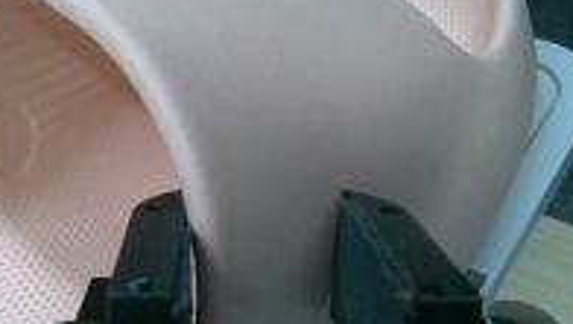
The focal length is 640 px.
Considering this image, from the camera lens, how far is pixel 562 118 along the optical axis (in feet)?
0.596

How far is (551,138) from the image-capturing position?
177 millimetres

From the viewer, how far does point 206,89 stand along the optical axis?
0.275ft

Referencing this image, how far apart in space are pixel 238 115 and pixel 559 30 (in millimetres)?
1560

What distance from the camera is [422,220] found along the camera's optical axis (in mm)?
117

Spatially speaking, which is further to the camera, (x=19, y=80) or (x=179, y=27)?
(x=19, y=80)

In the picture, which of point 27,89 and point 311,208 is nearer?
point 311,208

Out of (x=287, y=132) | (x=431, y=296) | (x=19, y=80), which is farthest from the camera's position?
(x=19, y=80)

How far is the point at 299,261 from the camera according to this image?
9.3 centimetres

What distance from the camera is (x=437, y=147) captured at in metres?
0.119

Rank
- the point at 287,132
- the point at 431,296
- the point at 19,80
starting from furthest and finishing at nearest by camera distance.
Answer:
the point at 19,80
the point at 287,132
the point at 431,296

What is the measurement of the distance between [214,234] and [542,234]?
343mm

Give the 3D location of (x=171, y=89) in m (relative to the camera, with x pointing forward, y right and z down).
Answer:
(0.080, -0.015, -0.009)

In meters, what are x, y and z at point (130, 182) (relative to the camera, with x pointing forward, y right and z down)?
(0.155, -0.039, 0.005)

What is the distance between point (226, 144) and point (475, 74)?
71 millimetres

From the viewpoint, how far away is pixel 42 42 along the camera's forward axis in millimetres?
140

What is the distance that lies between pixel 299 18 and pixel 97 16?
0.109ft

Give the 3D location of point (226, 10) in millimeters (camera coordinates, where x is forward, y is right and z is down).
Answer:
(94, -9, -22)

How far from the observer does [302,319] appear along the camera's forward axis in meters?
0.095

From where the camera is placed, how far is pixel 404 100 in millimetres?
110

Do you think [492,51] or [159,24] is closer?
[159,24]

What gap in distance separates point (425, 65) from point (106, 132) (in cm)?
8.3
